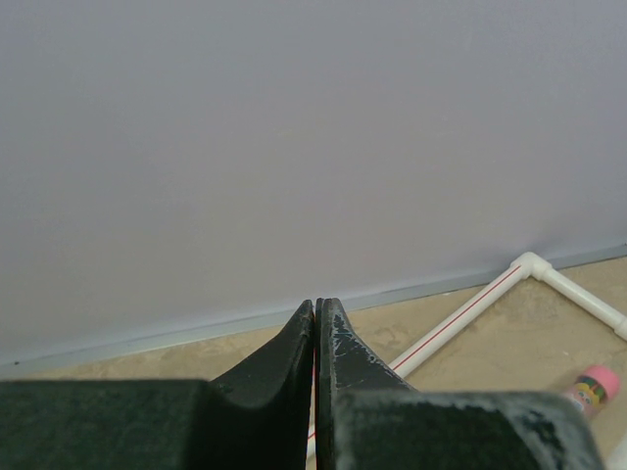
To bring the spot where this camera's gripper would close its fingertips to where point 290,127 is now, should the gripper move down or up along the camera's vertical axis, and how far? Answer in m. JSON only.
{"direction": "up", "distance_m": 0.137}

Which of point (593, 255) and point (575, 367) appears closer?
point (575, 367)

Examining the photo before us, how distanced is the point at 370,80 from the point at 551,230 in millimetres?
438

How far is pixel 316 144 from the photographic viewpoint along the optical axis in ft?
1.50

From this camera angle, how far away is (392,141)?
47.6 cm

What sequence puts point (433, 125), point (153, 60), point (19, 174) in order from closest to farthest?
point (153, 60), point (19, 174), point (433, 125)

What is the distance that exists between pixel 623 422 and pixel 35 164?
2.346ft

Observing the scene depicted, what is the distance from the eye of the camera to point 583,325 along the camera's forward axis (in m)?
0.59

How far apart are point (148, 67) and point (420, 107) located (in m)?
0.27

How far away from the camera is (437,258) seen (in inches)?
25.16

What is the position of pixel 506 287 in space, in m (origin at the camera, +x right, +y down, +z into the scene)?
(0.297, 0.081, 0.627)

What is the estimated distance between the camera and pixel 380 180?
0.51 meters

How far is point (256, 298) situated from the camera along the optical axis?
60.3 cm

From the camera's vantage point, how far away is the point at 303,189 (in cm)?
49.5

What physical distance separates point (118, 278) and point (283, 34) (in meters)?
0.34

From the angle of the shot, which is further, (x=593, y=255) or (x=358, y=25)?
(x=593, y=255)

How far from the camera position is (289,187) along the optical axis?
1.601ft

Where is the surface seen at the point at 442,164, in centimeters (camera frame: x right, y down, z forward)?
(16.2, -8.8, 51.7)

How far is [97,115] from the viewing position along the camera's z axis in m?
0.39

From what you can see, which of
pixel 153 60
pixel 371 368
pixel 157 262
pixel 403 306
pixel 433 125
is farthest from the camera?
pixel 403 306

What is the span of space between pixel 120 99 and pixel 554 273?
634 mm

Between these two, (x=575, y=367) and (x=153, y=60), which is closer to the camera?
(x=153, y=60)

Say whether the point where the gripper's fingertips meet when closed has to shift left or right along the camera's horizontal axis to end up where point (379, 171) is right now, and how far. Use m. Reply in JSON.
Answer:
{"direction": "right", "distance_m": 0.076}

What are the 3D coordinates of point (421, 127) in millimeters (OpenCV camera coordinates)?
(124, -122, 473)

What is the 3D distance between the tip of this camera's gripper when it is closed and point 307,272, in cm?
44.4

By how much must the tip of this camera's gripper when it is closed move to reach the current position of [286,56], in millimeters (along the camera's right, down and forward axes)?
(-28, -190, 241)

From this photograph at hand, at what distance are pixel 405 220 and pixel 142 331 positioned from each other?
0.39m
